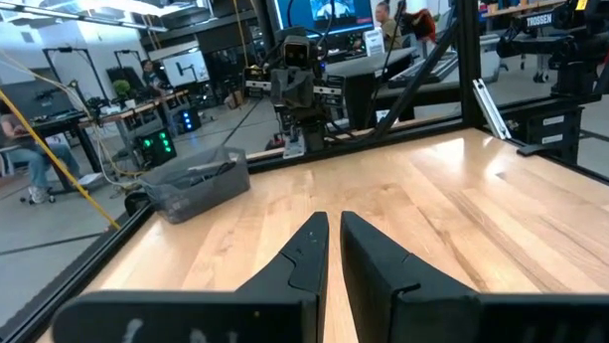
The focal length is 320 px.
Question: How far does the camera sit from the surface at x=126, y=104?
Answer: 470.5 cm or so.

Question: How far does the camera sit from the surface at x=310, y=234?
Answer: 8.7 cm or so.

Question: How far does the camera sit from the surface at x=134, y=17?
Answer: 504.0 cm or so.

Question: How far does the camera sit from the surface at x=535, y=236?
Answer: 35.3 cm or so.

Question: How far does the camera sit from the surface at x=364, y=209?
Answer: 49.5 cm or so.

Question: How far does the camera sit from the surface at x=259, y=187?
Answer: 68.0 cm or so.

